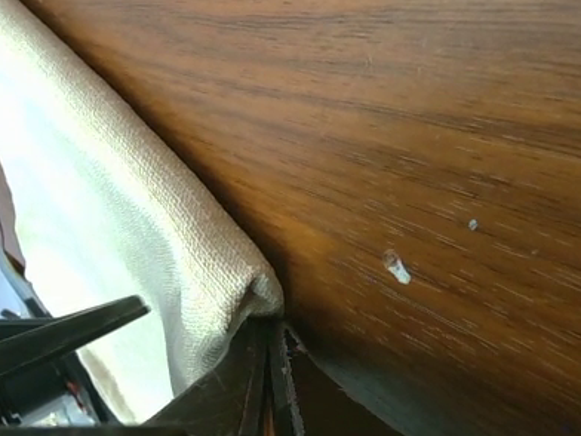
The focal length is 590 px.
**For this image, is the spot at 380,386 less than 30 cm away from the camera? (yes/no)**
Yes.

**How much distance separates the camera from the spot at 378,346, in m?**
0.115 m.

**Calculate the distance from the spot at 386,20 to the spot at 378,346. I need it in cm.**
6.2 cm.

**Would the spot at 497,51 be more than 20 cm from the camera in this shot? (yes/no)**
No.

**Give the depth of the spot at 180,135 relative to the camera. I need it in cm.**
15.1 cm.

